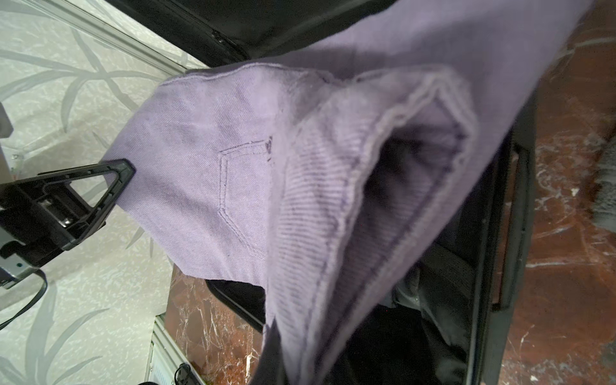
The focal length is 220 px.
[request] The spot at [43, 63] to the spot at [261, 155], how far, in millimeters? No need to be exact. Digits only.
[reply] 664
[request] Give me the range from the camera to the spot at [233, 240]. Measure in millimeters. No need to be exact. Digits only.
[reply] 225
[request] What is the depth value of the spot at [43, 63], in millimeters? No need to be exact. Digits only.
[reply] 482
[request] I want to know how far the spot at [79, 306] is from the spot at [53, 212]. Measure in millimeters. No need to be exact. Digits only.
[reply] 574
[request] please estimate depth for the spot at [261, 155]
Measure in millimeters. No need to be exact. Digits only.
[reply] 177
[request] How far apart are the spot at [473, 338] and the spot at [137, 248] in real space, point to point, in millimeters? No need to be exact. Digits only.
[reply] 792
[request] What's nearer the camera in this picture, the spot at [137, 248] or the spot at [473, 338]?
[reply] spot at [473, 338]
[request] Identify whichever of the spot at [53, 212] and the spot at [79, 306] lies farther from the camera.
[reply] spot at [79, 306]
